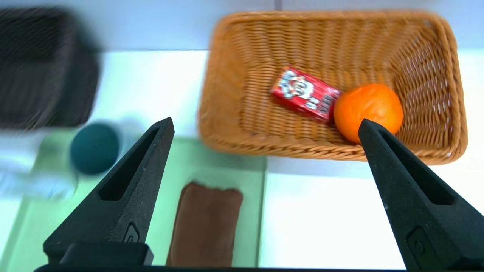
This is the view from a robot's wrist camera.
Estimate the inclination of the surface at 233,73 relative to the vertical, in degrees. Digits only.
20
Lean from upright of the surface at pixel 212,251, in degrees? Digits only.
53
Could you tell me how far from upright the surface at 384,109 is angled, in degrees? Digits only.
74
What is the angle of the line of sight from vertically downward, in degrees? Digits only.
19
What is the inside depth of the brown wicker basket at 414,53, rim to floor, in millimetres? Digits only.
80
